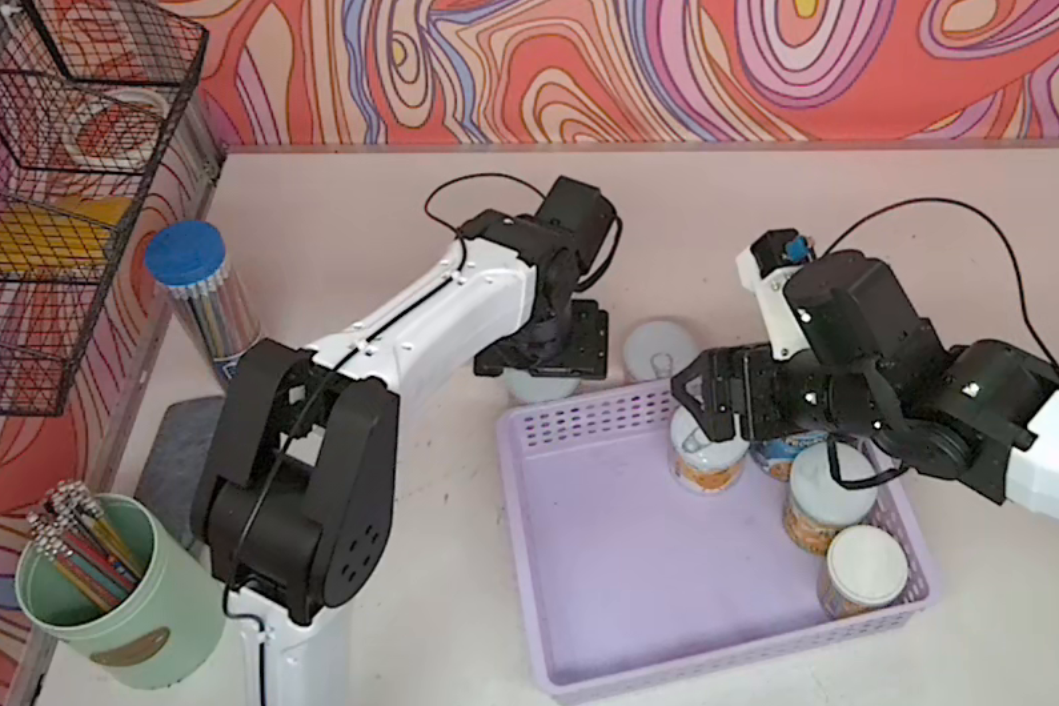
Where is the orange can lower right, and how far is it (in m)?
(863, 565), 0.812 m
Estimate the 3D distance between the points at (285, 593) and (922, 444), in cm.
35.9
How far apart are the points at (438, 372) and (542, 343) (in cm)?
21.7
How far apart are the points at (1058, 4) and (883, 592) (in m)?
0.69
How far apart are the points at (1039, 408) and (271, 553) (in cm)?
42.2
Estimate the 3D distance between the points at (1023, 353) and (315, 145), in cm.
96.1
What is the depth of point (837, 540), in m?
0.83
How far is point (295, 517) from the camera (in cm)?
51.7
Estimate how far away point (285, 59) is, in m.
1.16
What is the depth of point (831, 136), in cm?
125.9
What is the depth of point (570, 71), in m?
1.19
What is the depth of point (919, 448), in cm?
55.7
